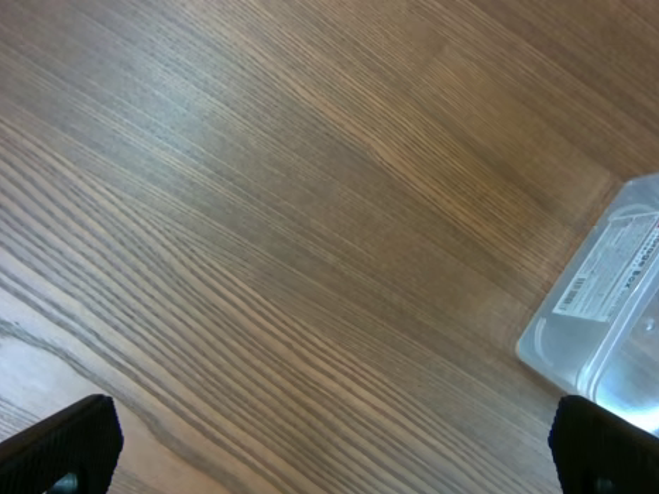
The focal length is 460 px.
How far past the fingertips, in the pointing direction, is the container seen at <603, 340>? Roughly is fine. 13 centimeters.
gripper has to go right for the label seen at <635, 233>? Yes.
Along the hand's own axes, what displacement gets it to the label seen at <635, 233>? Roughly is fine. Right: 18 centimeters; down: 4 centimeters; forward: 19 centimeters.
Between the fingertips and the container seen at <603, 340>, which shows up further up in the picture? The container seen at <603, 340>.
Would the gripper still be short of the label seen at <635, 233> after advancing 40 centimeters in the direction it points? No.
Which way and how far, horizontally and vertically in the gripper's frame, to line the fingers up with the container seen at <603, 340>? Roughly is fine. Right: 14 centimeters; down: 7 centimeters.
